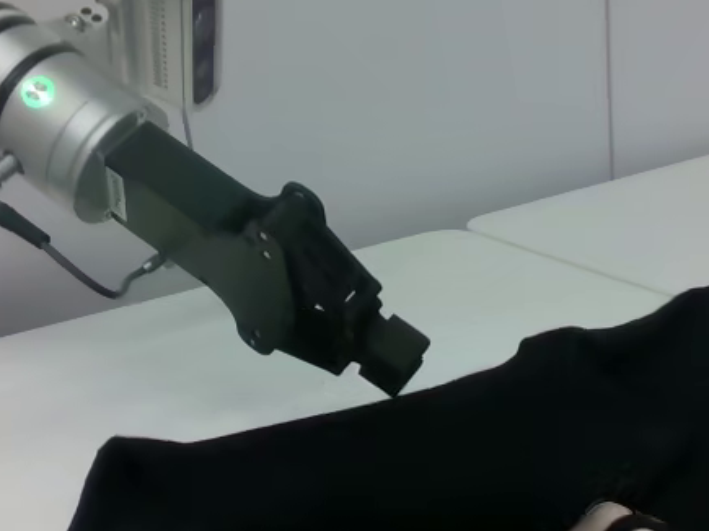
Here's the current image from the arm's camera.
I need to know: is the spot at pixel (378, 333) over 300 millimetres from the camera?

yes

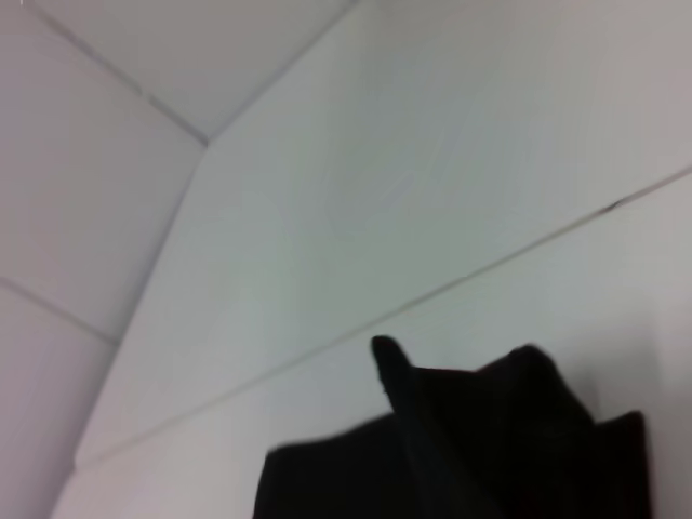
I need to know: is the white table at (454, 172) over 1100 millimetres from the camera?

no

